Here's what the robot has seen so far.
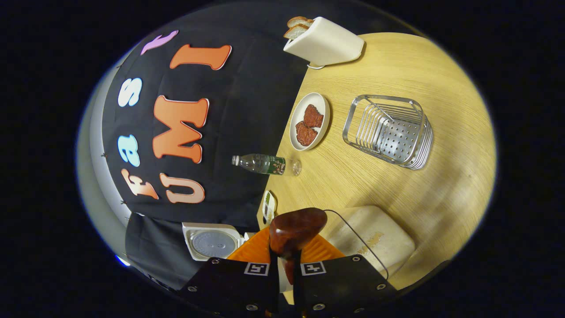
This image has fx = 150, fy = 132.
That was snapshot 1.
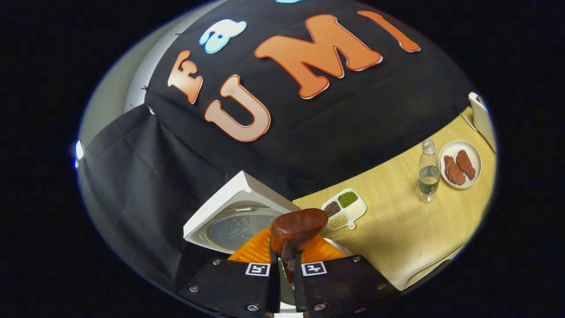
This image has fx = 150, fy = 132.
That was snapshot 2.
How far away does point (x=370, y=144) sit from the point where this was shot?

513 mm

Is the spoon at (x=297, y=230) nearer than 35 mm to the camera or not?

no

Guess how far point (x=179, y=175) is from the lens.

746 mm

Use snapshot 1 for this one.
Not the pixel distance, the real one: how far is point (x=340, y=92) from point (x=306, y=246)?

383 mm

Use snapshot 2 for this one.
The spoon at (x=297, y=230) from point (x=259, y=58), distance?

551 mm

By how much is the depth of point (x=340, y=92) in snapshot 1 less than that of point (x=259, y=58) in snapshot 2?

57 mm

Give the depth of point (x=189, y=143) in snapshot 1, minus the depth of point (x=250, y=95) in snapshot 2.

118 mm

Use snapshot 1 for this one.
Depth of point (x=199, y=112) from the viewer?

532 mm

